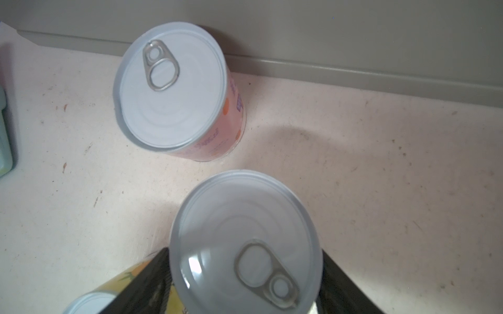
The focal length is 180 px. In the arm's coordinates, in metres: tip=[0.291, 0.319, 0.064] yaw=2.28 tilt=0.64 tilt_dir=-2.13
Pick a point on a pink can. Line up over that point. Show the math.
Pink can: pixel (180, 112)
Going straight down, the gripper lands at: (239, 256)
Gap right in the picture ≈ -0.033 m
Gap up in the picture ≈ 0.075 m
Picture right, in the arm's axes = (cos(yaw), sin(yaw)) = (cos(2.28), sin(2.28)) = (-0.651, 0.759)
Picture up, in the arm's axes = (-sin(yaw), cos(yaw)) = (-0.759, -0.651)
Move = gap right × picture right + gap up × picture up = -0.033 × (-0.651, 0.759) + 0.075 × (-0.759, -0.651) = (-0.035, -0.074) m
New position = tip + move = (0.291, 0.319) + (-0.035, -0.074) = (0.256, 0.245) m
Distance to move = √((-0.035)² + (-0.074)²) = 0.082 m
Lined up already (within 0.02 m)? 0.082 ≥ 0.02, so no
